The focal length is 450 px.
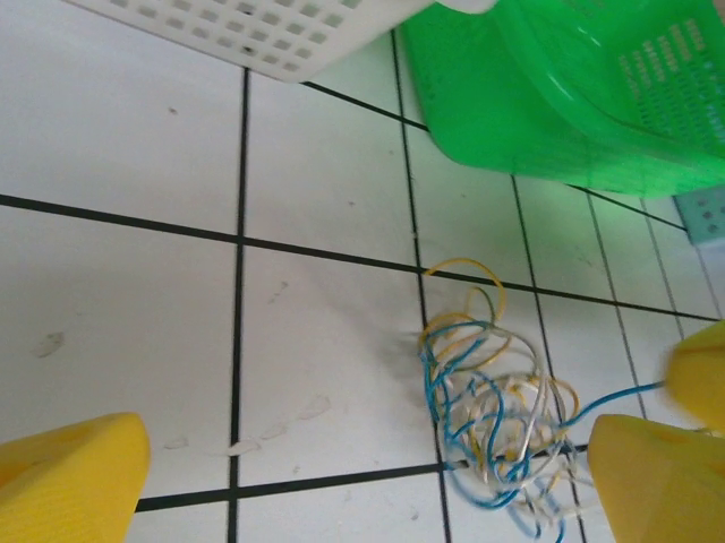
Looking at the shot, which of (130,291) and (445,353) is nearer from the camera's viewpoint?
(130,291)

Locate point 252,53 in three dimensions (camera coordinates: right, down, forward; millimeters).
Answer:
(-50, -102, 205)

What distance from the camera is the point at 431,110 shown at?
27.5 centimetres

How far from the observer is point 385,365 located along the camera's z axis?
0.215m

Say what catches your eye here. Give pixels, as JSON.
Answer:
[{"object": "cables", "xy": [493, 420]}]

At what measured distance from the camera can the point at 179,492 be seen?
15.3cm

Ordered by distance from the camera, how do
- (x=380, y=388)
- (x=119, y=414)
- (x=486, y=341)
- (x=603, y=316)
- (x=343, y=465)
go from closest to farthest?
(x=119, y=414) < (x=343, y=465) < (x=380, y=388) < (x=486, y=341) < (x=603, y=316)

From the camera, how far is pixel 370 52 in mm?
282

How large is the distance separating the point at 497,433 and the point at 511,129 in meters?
0.165

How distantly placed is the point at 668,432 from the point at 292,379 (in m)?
0.137

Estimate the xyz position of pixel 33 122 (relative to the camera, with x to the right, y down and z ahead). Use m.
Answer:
(-0.121, -0.056, 0.164)

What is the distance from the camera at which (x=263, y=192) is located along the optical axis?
20.8 centimetres

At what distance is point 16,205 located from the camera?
0.501ft

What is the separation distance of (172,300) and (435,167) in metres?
0.179

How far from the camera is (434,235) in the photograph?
261mm

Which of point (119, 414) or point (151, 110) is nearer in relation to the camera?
point (119, 414)

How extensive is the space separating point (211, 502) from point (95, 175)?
0.129 metres

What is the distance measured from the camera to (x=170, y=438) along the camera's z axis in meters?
0.156
